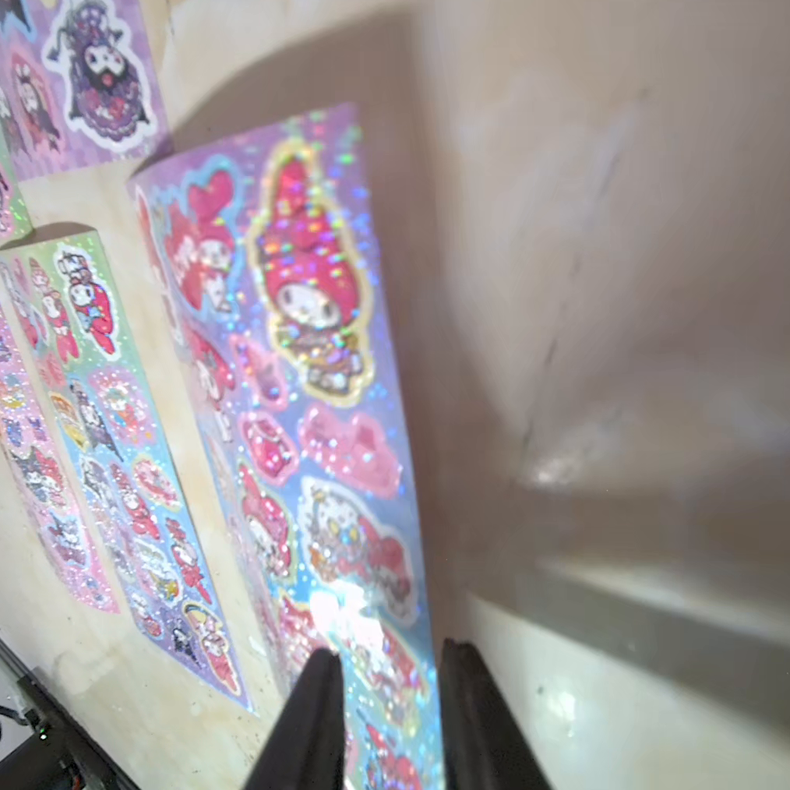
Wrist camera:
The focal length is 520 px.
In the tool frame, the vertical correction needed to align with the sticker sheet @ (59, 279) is 39 millimeters up.
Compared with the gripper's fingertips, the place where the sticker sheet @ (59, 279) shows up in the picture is higher.
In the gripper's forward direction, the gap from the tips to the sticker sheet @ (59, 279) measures 99 millimeters.
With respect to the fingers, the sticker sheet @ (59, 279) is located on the left.
